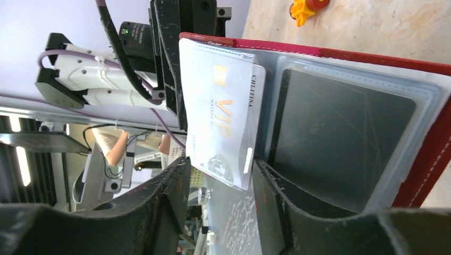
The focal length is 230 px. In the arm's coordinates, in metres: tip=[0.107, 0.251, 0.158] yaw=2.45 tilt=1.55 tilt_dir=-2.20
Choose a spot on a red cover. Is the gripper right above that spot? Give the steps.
Red cover: at (433, 159)
Spot straight below the gripper: (226, 161)
Offset right in the image: about 0.077 m
Offset up in the image: about -0.031 m
Image right, in the arm's axes = (cos(yaw), sin(yaw)) = (cos(2.45), sin(2.45)) = (-0.770, 0.638)
Image up, in the arm's axes = (-sin(yaw), cos(yaw)) = (-0.638, -0.770)
Move = offset right * image right + offset up * image up = 0.077 * (-0.770, 0.638) + (-0.031) * (-0.638, -0.770) = (-0.040, 0.073) m
New position = tip + move = (0.107, 0.251) + (-0.040, 0.073) = (0.067, 0.324) m
Distance to move = sqrt((-0.040)^2 + 0.073^2) = 0.083 m
Lined up (within 0.02 m)? 0.083 >= 0.02, so no
